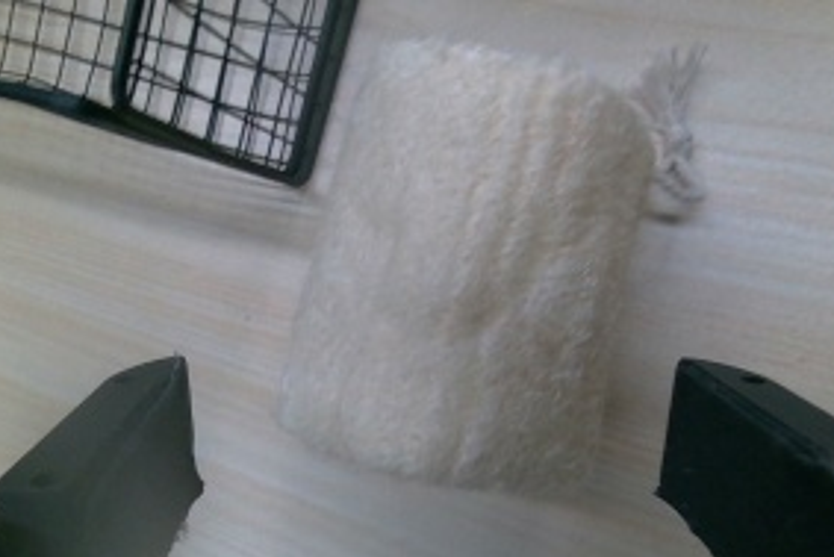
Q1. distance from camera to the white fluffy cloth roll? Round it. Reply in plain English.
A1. The white fluffy cloth roll sits about 4 in away.

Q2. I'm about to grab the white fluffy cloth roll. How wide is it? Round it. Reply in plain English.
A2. Just about 2 in.

